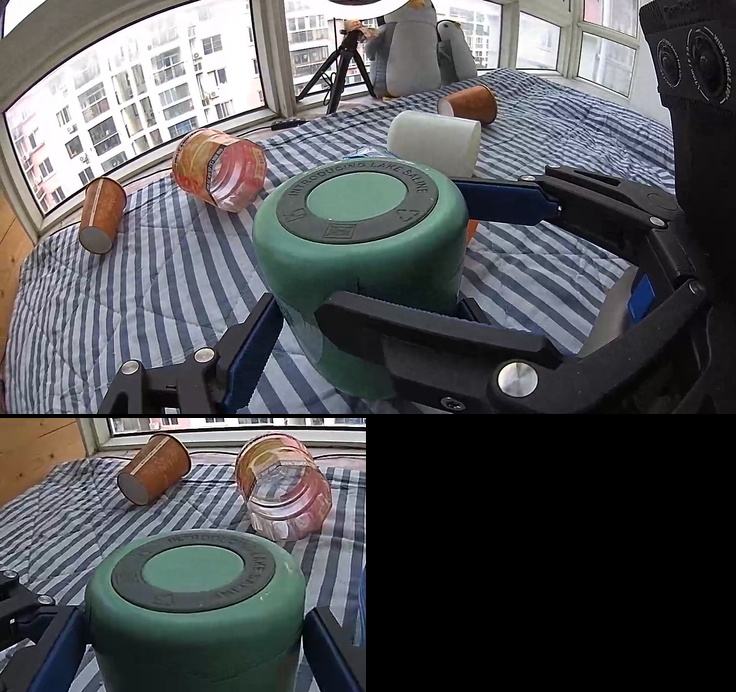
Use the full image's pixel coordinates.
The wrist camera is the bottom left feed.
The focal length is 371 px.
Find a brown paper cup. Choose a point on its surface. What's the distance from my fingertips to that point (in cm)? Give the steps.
Where the fingertips would meet: at (195, 615), depth ≈ 12.9 cm
Brown paper cup: at (155, 467), depth ≈ 47.1 cm
Forward = object depth − fingertip depth = 47.1 − 12.9 = 34.2 cm
Right of the fingertips ≈ -4.8 cm
Down from the fingertips ≈ -9.6 cm
Straight-line distance = √(forward² + right² + down²) = √(34.2² + (-4.8)² + (-9.6)²) = 35.8 cm
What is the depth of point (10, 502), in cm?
58.3
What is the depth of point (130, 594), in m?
0.110
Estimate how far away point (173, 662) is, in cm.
9.6
